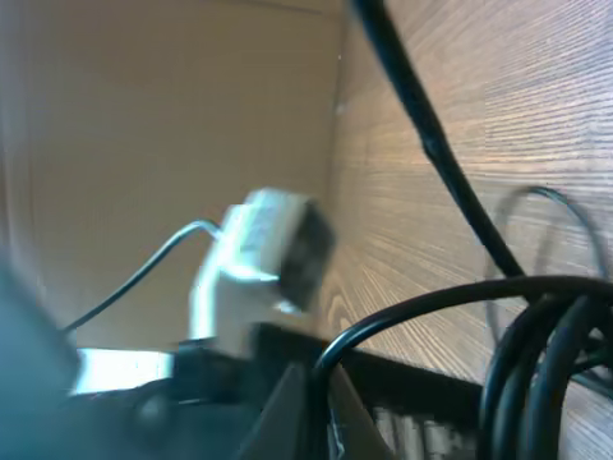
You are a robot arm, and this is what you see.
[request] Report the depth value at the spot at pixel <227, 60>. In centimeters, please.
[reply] 73.9
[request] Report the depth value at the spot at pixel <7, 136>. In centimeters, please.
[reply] 75.5
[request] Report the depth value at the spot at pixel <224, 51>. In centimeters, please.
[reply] 73.6
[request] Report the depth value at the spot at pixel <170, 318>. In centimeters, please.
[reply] 82.6
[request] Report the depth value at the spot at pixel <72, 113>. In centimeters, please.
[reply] 75.0
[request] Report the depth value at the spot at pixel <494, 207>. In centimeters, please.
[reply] 23.9
